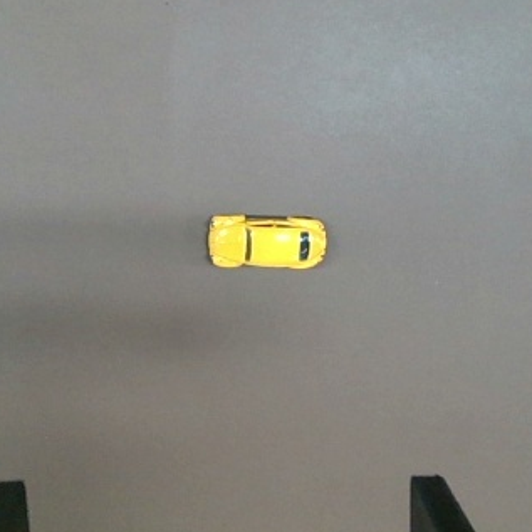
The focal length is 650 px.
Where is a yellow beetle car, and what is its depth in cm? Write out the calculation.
Location: (266, 240)
Endpoints: (208, 240), (326, 243)
Span in the image = sqrt((326 - 208)**2 + (243 - 240)**2) = 118 px
Physical span ~ 10.4 cm
Depth = focal length * physical span / span in the image = 650 * 10.4 / 118 = 57.3 cm
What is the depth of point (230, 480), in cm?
64.8
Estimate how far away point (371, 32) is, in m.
0.565
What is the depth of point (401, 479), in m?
0.642
